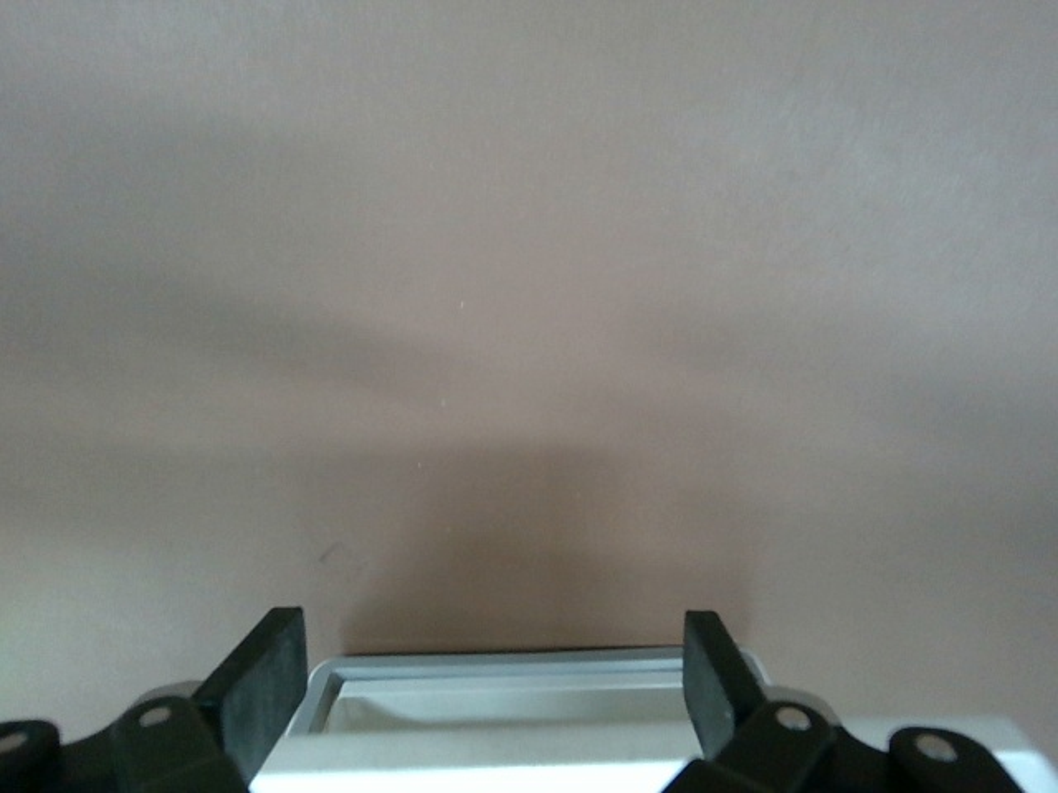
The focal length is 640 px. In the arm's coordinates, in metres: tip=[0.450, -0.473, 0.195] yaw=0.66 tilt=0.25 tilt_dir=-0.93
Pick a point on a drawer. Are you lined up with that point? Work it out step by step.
Drawer: pixel (529, 663)
Going straight down, the gripper lands at: (516, 393)
Error right in the image: about 0.003 m
Error up in the image: about -0.179 m
Image right, in the arm's axes = (cos(yaw), sin(yaw)) = (cos(0.66), sin(0.66)) = (0.790, 0.613)
Image up, in the arm's axes = (-sin(yaw), cos(yaw)) = (-0.613, 0.790)
Move = error right * image right + error up * image up = 0.003 * (0.790, 0.613) + (-0.179) * (-0.613, 0.790) = (0.112, -0.140) m
New position = tip + move = (0.450, -0.473) + (0.112, -0.140) = (0.562, -0.613) m
Distance to move = sqrt(0.112^2 + (-0.140)^2) = 0.179 m
Lined up (within 0.02 m)? 0.179 >= 0.02, so no
